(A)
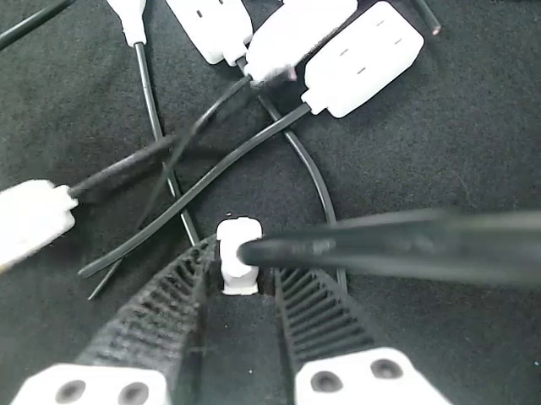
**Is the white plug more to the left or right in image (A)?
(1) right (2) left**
(1)

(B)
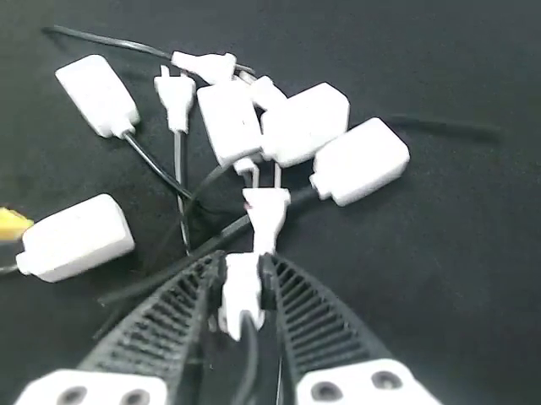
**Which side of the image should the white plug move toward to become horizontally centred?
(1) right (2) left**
(2)

